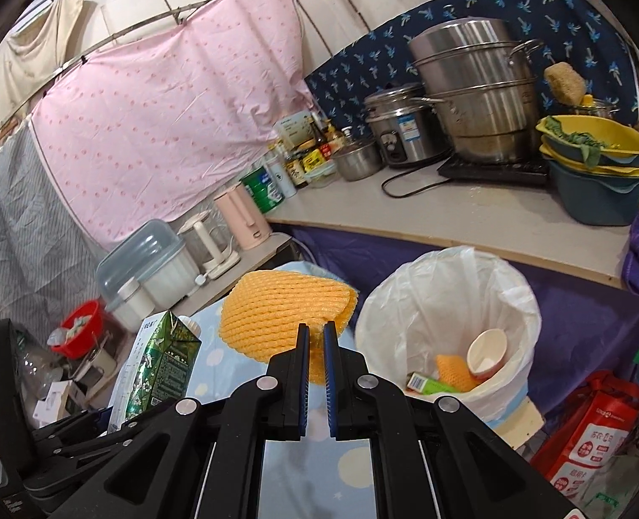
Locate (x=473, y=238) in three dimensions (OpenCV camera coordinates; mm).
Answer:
(249, -35, 371)

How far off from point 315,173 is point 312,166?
17.4cm

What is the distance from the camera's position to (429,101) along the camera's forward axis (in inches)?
16.31

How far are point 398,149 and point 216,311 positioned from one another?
27.17 inches

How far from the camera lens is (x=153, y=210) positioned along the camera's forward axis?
3.015 feet

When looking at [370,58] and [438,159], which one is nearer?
[438,159]

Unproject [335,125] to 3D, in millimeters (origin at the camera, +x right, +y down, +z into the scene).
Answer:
(85, -717, 1265)

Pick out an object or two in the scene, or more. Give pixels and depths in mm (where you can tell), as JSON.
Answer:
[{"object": "carton", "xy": [163, 363], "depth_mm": 155}, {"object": "yellow foam fruit net", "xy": [282, 308]}, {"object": "white bag", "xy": [404, 291], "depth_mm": 408}, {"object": "small green box", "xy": [424, 383], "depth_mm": 373}, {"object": "red bag", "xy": [589, 439]}, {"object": "paper cup", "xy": [486, 355], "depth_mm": 312}]

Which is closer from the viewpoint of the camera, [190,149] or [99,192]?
[99,192]

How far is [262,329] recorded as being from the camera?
0.455 ft

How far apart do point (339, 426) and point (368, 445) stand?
0.24m

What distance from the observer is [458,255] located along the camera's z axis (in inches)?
14.45

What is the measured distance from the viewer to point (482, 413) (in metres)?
0.23

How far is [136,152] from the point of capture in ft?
2.66

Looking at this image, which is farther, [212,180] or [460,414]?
[212,180]

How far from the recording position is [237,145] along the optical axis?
1074mm

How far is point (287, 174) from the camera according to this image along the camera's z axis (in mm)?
1110

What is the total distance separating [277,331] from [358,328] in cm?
23.5
